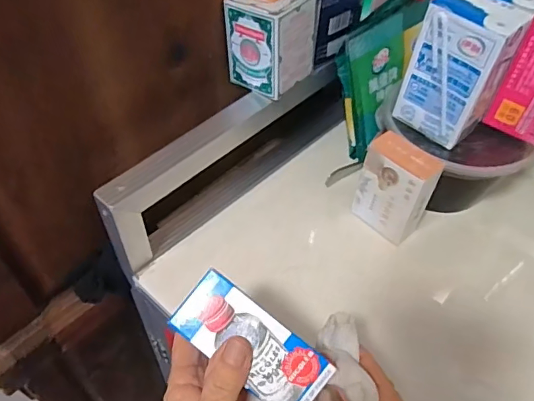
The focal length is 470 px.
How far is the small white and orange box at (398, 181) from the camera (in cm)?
42.7
